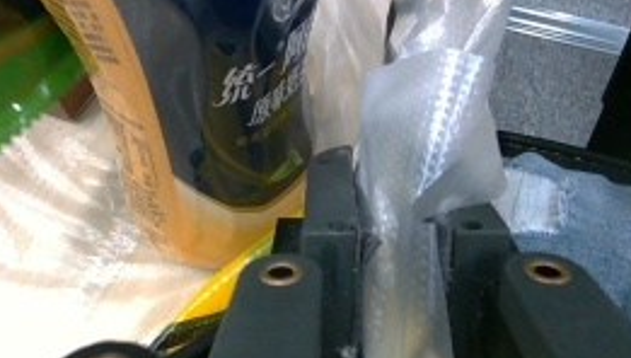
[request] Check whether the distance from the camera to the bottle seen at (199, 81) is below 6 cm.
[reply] No
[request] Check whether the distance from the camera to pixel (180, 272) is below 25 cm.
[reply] Yes
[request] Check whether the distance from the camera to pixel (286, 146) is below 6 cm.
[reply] No
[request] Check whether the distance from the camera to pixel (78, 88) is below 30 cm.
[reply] Yes
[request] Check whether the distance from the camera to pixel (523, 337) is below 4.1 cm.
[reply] No
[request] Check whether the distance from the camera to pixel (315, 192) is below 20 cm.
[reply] Yes
